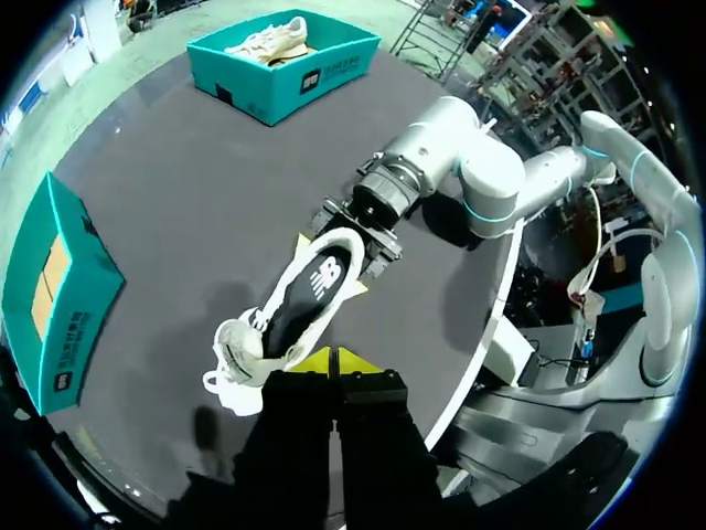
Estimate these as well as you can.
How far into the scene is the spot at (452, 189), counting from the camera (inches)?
18.9 in.

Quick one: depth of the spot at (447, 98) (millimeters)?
303 mm.

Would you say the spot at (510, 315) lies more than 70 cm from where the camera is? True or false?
True.

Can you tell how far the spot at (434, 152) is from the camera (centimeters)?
28.7 cm.

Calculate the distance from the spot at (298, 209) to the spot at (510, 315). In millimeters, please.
1527 mm.

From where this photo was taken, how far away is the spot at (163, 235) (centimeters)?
30.3 cm.

